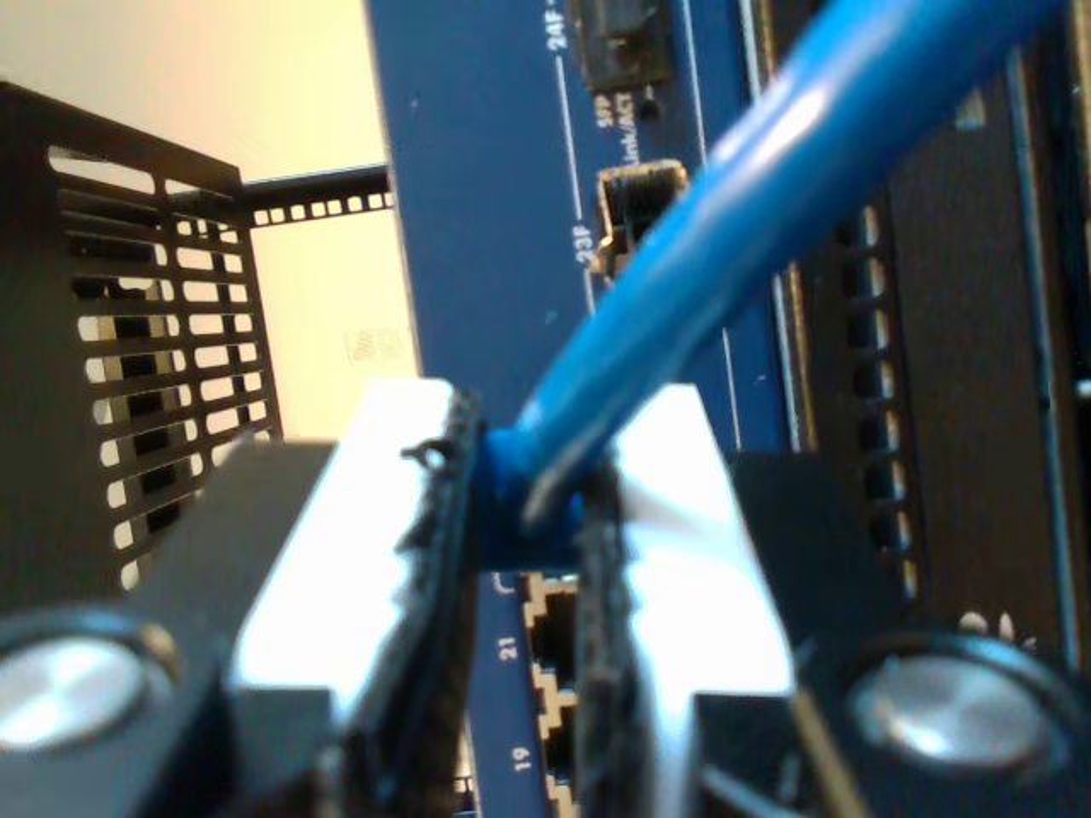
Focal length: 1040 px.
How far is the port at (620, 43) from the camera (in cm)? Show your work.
Actual size ≈ 1.1 cm
Endpoints: (576, 46), (670, 41)
Apparent size = √((670 - 576)² + (46 - 41)²) = 94 px
Depth = focal length · actual size / apparent size = 1040 · 1.1 / 94 = 12.2 cm
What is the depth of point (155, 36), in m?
1.939
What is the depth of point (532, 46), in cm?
12.8
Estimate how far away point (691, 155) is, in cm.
12.9
